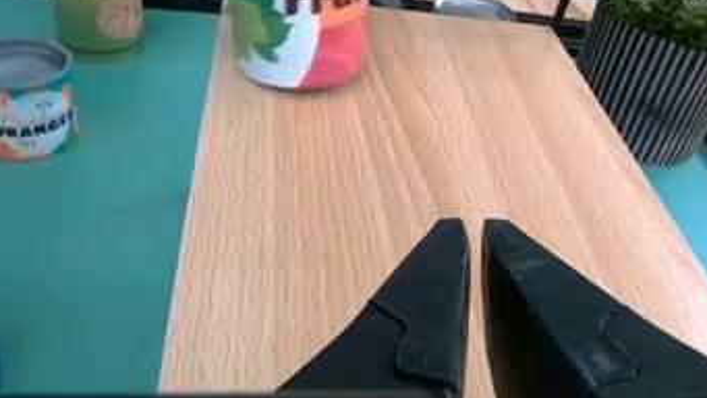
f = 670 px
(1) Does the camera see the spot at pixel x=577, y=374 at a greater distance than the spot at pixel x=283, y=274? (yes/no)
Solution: no
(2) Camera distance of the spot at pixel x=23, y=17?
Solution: about 23.1 inches
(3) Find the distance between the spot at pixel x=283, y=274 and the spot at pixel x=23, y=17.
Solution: about 18.7 inches
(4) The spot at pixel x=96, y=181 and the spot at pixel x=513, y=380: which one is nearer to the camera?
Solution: the spot at pixel x=513, y=380
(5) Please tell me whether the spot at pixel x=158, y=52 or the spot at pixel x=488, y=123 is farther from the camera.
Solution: the spot at pixel x=158, y=52
